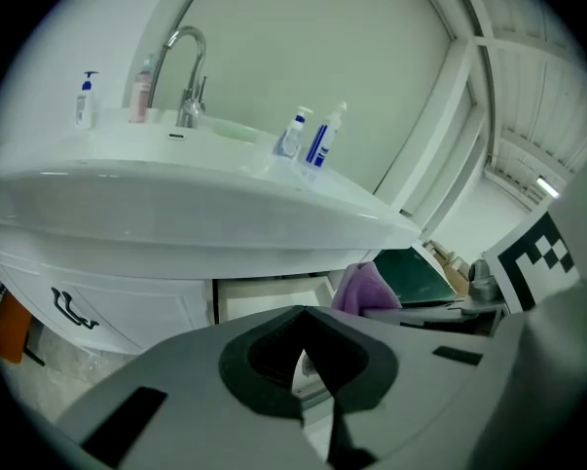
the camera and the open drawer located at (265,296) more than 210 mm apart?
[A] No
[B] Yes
[B]
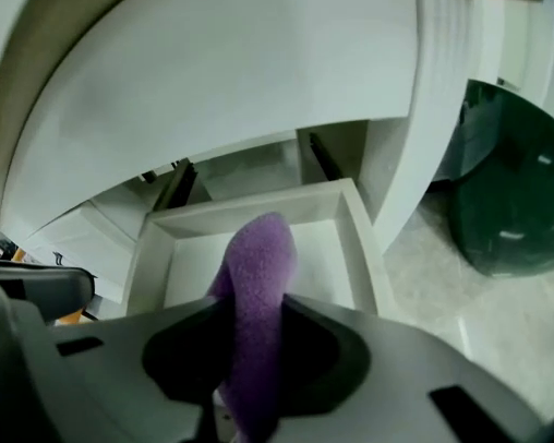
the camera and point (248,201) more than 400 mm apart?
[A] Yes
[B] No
[B]
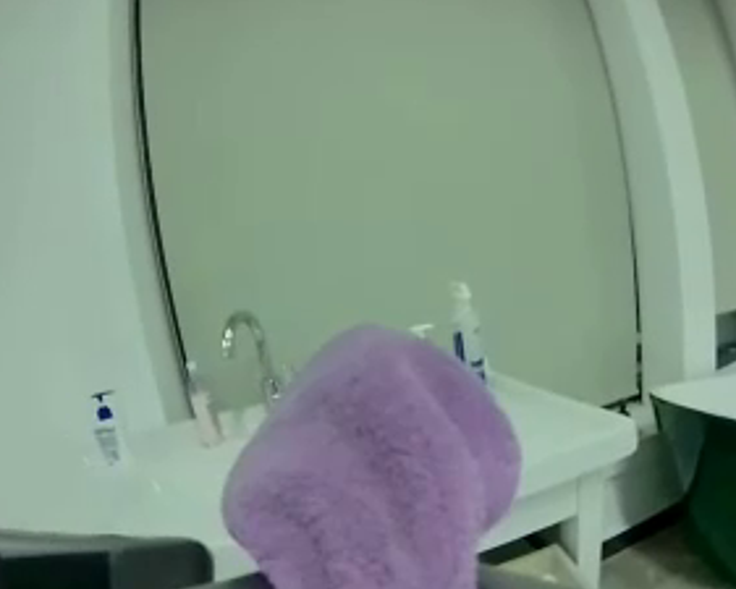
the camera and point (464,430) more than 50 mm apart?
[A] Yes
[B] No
[A]
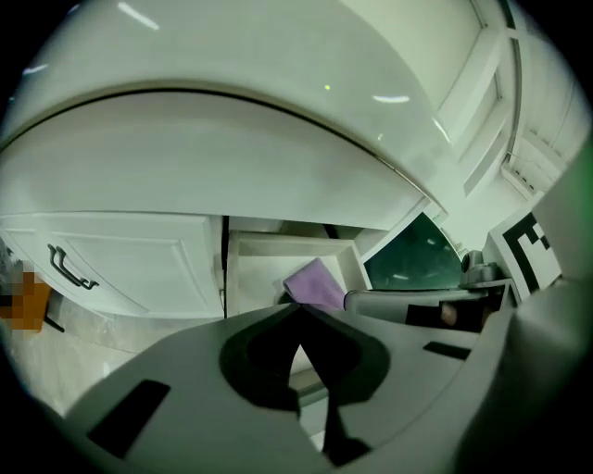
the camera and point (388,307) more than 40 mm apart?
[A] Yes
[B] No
[A]
